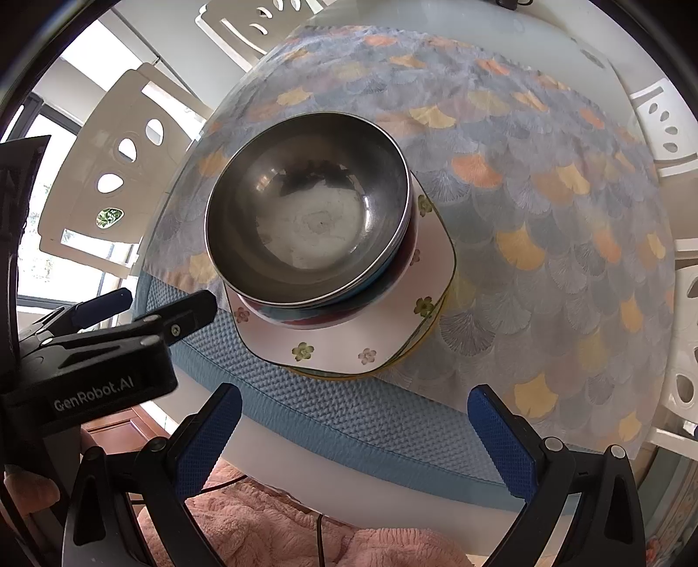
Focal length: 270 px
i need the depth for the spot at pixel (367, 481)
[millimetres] 201 millimetres.
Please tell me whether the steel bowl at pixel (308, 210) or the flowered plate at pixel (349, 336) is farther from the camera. The flowered plate.
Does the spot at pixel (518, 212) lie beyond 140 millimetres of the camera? Yes.
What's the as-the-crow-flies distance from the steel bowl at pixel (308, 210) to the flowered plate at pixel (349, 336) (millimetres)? 88 millimetres.
